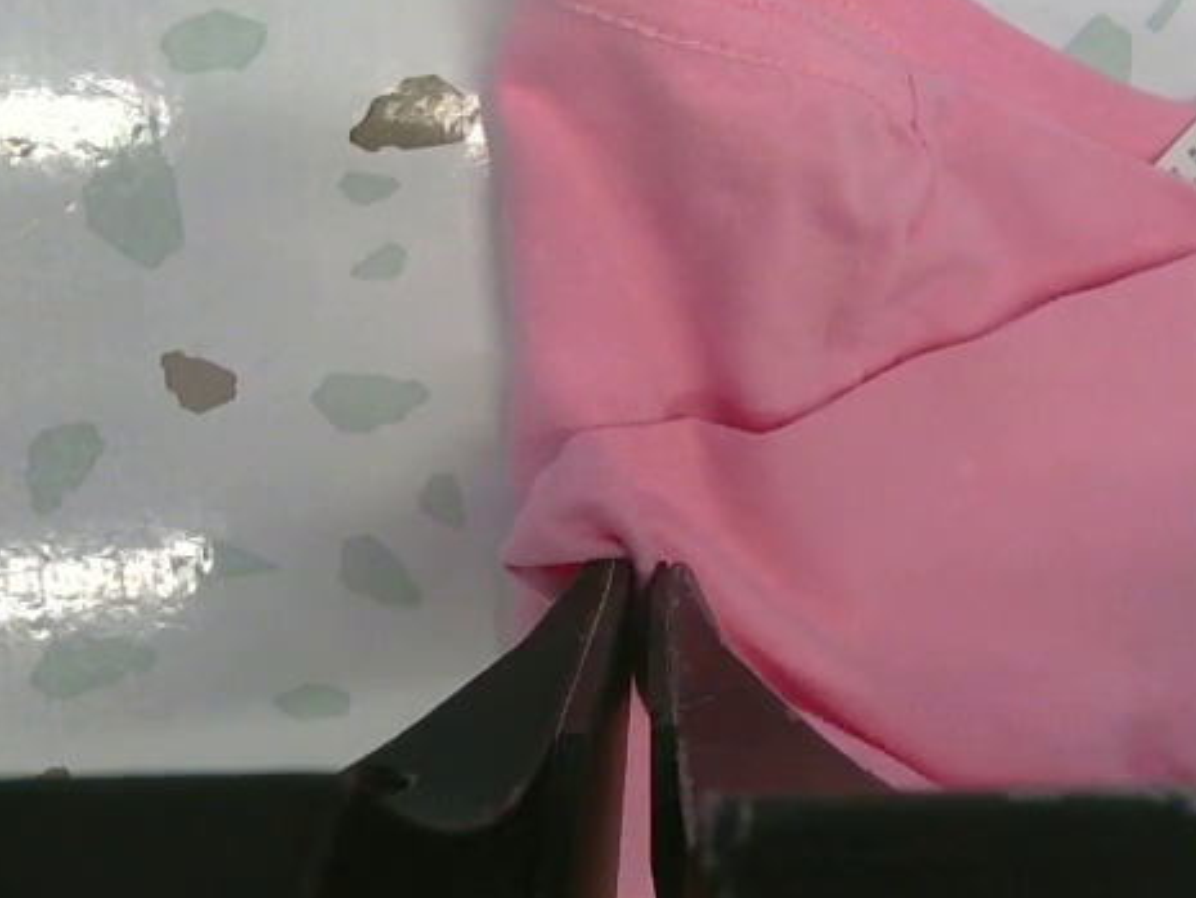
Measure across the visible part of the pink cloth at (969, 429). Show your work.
Actual size ≈ 13.5 cm
Opposite edges: (882, 758), (1067, 61)
Apparent size = √((1067 - 882)² + (758 - 61)²) = 721 px
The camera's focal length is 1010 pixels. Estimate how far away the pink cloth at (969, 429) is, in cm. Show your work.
Depth = focal length · actual size / apparent size = 1010 · 13.5 / 721 = 18.9 cm
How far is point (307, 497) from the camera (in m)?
0.159
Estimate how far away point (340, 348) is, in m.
0.156
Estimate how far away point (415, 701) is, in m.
0.171
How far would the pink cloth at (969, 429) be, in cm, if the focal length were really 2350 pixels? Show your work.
Depth = focal length · actual size / apparent size = 2350 · 13.5 / 721 = 44.0 cm
